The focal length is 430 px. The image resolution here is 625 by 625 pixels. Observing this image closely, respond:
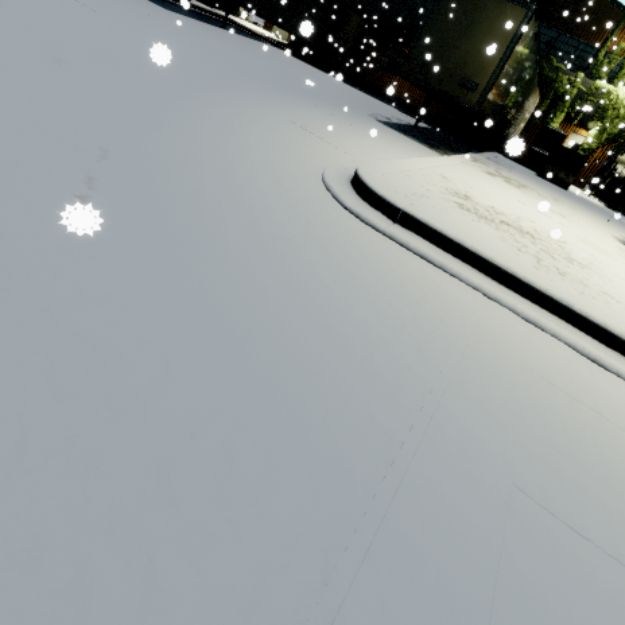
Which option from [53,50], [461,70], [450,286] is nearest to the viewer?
[450,286]

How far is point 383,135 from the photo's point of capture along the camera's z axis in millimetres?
10881

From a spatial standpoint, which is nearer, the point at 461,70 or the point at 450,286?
the point at 450,286

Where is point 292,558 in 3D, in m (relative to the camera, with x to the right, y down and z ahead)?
(-0.06, 0.88, 1.65)

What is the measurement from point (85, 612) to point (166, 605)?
0.72ft

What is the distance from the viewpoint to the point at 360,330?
118 inches

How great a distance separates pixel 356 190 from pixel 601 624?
4.63 metres

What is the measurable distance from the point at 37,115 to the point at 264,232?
7.50 feet

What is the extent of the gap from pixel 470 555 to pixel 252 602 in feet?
3.22

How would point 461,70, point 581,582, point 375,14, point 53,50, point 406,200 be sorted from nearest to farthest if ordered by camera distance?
point 581,582 → point 406,200 → point 53,50 → point 461,70 → point 375,14

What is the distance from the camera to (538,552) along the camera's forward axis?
81.1 inches

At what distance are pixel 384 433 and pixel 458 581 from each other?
2.34 feet

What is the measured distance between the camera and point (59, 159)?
332 cm

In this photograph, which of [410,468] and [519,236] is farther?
[519,236]

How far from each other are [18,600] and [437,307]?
3.22 metres

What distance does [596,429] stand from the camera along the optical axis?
10.3 feet

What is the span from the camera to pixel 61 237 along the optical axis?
2.59 meters

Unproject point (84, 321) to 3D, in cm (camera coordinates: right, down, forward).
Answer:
(-109, 3, 214)

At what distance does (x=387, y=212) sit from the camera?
16.6ft

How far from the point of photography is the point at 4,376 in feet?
5.82

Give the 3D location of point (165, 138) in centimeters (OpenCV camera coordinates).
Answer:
(-156, -188, 454)

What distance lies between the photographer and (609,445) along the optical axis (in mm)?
3034

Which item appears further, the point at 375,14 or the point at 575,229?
the point at 375,14
